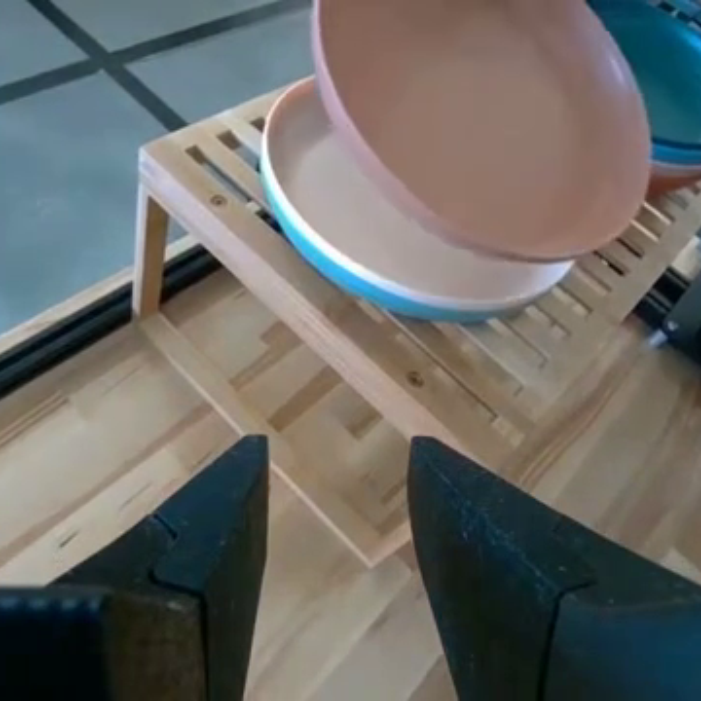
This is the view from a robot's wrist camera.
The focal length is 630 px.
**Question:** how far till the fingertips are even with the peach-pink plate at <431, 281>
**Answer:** It's 199 millimetres.

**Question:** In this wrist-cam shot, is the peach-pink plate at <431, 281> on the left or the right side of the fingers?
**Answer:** Right.

